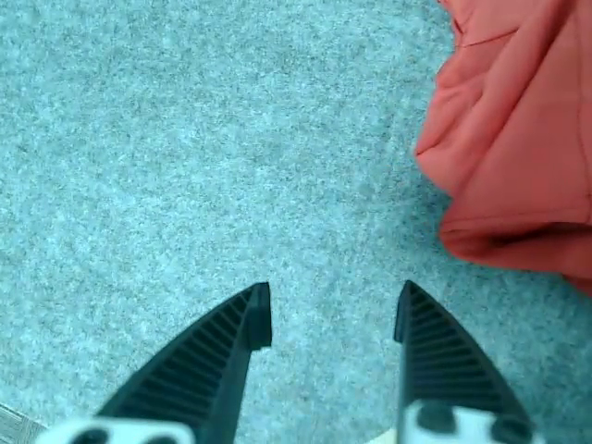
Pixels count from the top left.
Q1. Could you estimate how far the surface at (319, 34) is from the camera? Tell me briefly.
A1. Maybe 22.9 centimeters.

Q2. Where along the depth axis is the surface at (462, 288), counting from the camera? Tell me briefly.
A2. Approximately 21.4 centimeters.

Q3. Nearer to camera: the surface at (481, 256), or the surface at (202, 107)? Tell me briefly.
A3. The surface at (481, 256) is closer to the camera.

